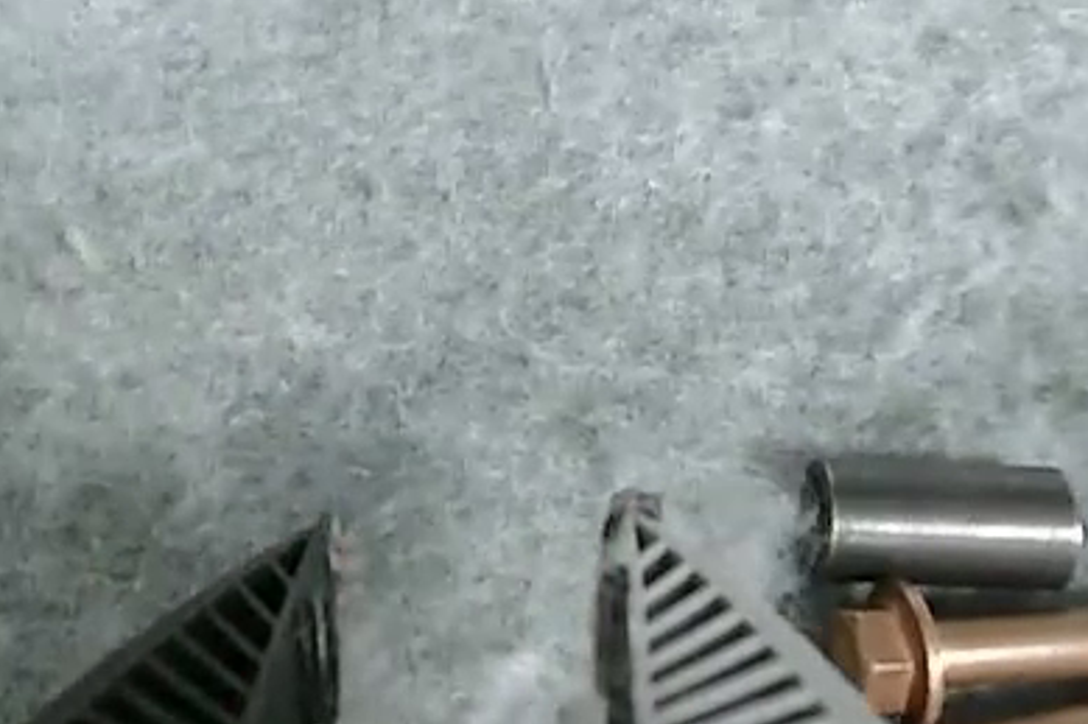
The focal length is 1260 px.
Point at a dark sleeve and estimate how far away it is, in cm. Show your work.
Location: (943, 518)
Endpoints: (940, 584), (945, 455)
Apparent span = √((945 − 940)² + (584 − 455)²) = 129 px
True span ≈ 1.7 cm
Depth = focal length × true span ÷ apparent span = 1260 × 1.7 ÷ 129 = 16.6 cm
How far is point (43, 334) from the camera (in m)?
0.20
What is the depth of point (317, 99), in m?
0.22
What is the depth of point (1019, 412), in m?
0.19
